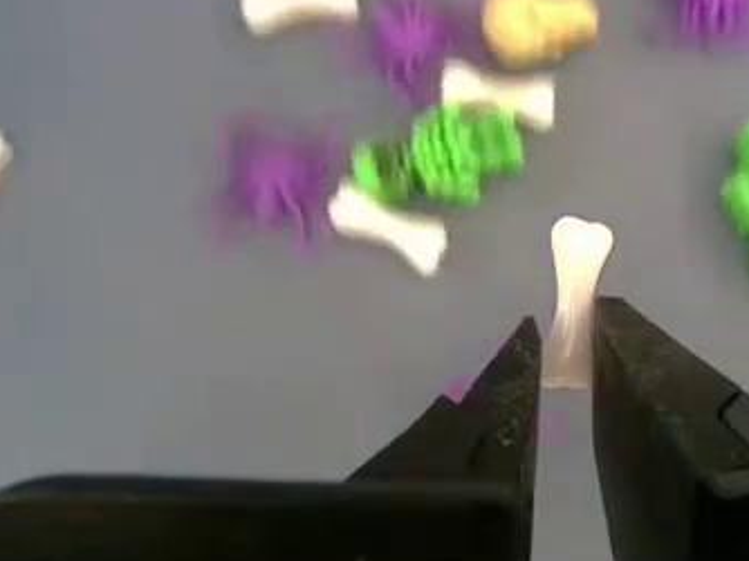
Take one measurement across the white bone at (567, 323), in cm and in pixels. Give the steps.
Real span ≈ 2.4 cm
Edge pixels: (557, 389), (584, 221)
Span in the image = √((584 − 557)² + (389 − 221)²) = 170 px
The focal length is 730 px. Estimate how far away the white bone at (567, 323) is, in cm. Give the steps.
Distance = focal length × real span ÷ span in the image = 730 × 2.4 ÷ 170 = 10.3 cm
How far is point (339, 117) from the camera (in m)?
0.157
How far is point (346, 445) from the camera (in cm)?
14.6
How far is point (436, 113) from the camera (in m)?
0.150
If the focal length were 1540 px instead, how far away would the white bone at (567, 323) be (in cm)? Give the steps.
Distance = focal length × real span ÷ span in the image = 1540 × 2.4 ÷ 170 = 21.7 cm
